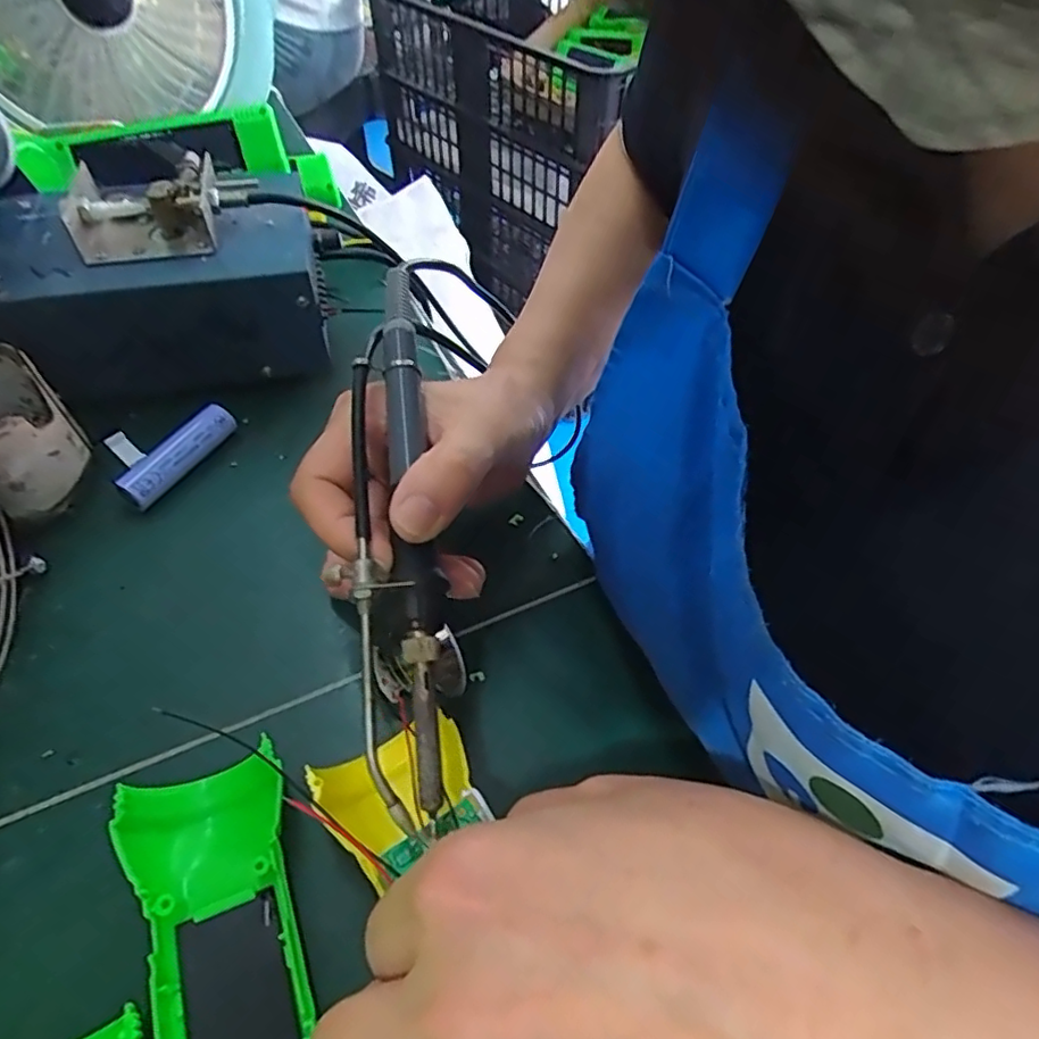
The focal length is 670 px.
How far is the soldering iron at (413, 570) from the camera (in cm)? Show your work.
Edges: (387, 271), (432, 835)
True size across the view ~ 19.9 cm
Apparent size = sqrt((432 - 387)**2 + (835 - 271)**2) = 566 px
Distance from the camera = focal length * true size / apparent size = 670 * 19.9 / 566 = 23.6 cm
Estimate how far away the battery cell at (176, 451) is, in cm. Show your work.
Edges: (127, 499), (228, 411)
True size across the view ~ 6.7 cm
Apparent size = sqrt((228 - 127)**2 + (499 - 411)**2) = 134 px
Distance from the camera = focal length * true size / apparent size = 670 * 6.7 / 134 = 33.5 cm
